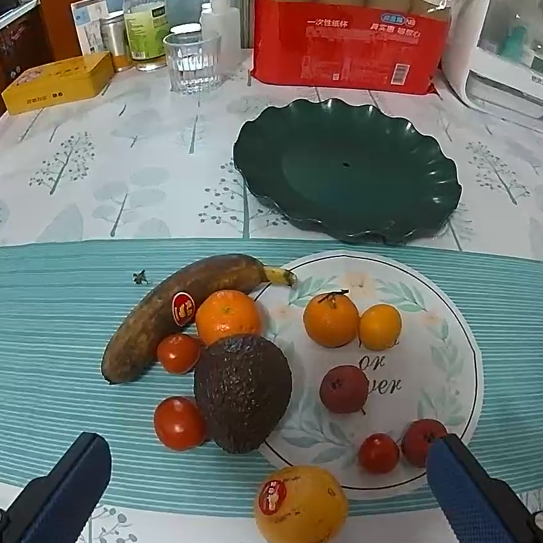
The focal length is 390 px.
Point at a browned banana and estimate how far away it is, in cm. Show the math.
Position in the image: (170, 307)
Endpoints: (103, 356), (260, 262)
Apparent size = √((260 − 103)² + (356 − 262)²) = 183 px
Actual size ≈ 13.5 cm
Depth = focal length × actual size / apparent size = 390 × 13.5 / 183 = 28.8 cm
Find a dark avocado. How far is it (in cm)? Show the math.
Position in the image: (243, 375)
Endpoints: (225, 338), (263, 440)
Apparent size = √((263 − 225)² + (440 − 338)²) = 109 px
Actual size ≈ 6.7 cm
Depth = focal length × actual size / apparent size = 390 × 6.7 / 109 = 24.0 cm
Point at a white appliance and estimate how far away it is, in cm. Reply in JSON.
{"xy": [527, 44], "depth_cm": 38.1}
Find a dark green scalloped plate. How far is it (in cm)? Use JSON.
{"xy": [348, 173], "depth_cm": 38.2}
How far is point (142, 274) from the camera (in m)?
0.318
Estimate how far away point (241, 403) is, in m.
0.219
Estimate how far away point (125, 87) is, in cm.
50.7
